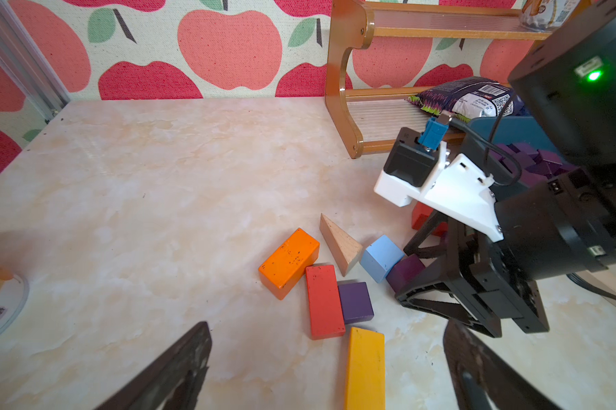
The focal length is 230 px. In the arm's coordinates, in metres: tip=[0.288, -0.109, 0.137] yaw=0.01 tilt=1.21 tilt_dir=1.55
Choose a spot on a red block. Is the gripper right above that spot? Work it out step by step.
Red block: at (327, 322)
Where the gripper would land: (311, 377)
Offset right in the image: about 0.012 m
Offset up in the image: about 0.036 m
Image right, in the arm's axes = (cos(yaw), sin(yaw)) = (cos(0.01), sin(0.01)) = (1.000, 0.010)
Image up, in the arm's axes = (-sin(yaw), cos(yaw)) = (-0.010, 1.000)
Move = offset right * image right + offset up * image up = 0.012 * (1.000, 0.010) + 0.036 * (-0.010, 1.000) = (0.012, 0.036) m
Target = tip + move = (0.288, -0.109) + (0.012, 0.036) = (0.300, -0.073) m
Length of the move = sqrt(0.012^2 + 0.036^2) = 0.038 m
Lined up (within 0.02 m)? 0.038 >= 0.02, so no
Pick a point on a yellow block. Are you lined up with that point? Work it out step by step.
Yellow block: at (366, 366)
Where the gripper would land: (311, 377)
Offset right in the image: about 0.043 m
Offset up in the image: about 0.006 m
Image right, in the arm's axes = (cos(yaw), sin(yaw)) = (cos(0.01), sin(0.01)) = (1.000, 0.010)
Image up, in the arm's axes = (-sin(yaw), cos(yaw)) = (-0.010, 1.000)
Move = offset right * image right + offset up * image up = 0.043 * (1.000, 0.010) + 0.006 * (-0.010, 1.000) = (0.043, 0.006) m
Target = tip + move = (0.288, -0.109) + (0.043, 0.006) = (0.331, -0.103) m
Length of the move = sqrt(0.043^2 + 0.006^2) = 0.043 m
Lined up (within 0.02 m)? 0.043 >= 0.02, so no
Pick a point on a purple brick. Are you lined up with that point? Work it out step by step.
Purple brick: at (354, 295)
Where the gripper would land: (311, 377)
Offset right in the image: about 0.039 m
Offset up in the image: about 0.059 m
Image right, in the arm's axes = (cos(yaw), sin(yaw)) = (cos(0.01), sin(0.01)) = (1.000, 0.010)
Image up, in the arm's axes = (-sin(yaw), cos(yaw)) = (-0.010, 1.000)
Move = offset right * image right + offset up * image up = 0.039 * (1.000, 0.010) + 0.059 * (-0.010, 1.000) = (0.038, 0.059) m
Target = tip + move = (0.288, -0.109) + (0.038, 0.059) = (0.326, -0.050) m
Length of the move = sqrt(0.038^2 + 0.059^2) = 0.070 m
Lined up (within 0.02 m)? 0.070 >= 0.02, so no
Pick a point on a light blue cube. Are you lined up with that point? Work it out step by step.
Light blue cube: at (382, 254)
Where the gripper would land: (311, 377)
Offset right in the image: about 0.068 m
Offset up in the image: about 0.093 m
Image right, in the arm's axes = (cos(yaw), sin(yaw)) = (cos(0.01), sin(0.01)) = (1.000, 0.010)
Image up, in the arm's axes = (-sin(yaw), cos(yaw)) = (-0.010, 1.000)
Move = offset right * image right + offset up * image up = 0.068 * (1.000, 0.010) + 0.093 * (-0.010, 1.000) = (0.067, 0.094) m
Target = tip + move = (0.288, -0.109) + (0.067, 0.094) = (0.355, -0.015) m
Length of the move = sqrt(0.067^2 + 0.094^2) = 0.115 m
Lined up (within 0.02 m)? 0.115 >= 0.02, so no
